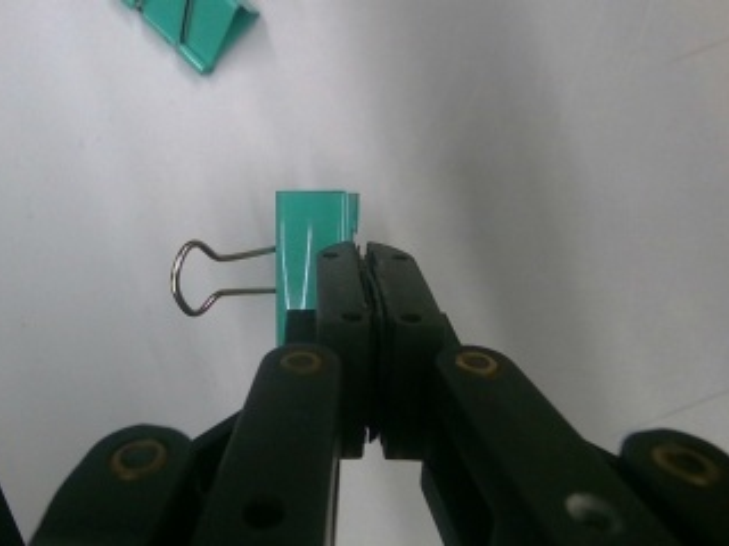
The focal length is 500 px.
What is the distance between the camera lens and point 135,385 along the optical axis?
0.546ft

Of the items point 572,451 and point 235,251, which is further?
point 235,251

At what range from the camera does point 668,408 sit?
19.2 centimetres

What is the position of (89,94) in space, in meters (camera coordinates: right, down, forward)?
(-0.093, -0.061, 0.159)

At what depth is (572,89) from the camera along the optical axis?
0.592ft

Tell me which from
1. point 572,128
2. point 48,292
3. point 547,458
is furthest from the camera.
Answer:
point 572,128

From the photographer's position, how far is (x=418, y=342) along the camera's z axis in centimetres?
8.1

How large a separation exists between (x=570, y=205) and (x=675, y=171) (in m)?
0.04

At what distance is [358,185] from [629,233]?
0.10 meters

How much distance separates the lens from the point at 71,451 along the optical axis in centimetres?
16.5

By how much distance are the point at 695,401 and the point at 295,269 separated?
163 mm

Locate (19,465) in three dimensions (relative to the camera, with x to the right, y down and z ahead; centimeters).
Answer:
(-12.1, 6.8, 16.2)

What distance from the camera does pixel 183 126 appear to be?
6.44 inches

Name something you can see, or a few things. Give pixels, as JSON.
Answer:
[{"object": "teal binder clip", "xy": [313, 258]}]

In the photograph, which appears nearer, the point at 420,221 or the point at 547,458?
the point at 547,458

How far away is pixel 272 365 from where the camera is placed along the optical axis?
7.3cm

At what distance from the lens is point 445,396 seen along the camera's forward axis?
72 mm

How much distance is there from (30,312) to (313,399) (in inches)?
5.63
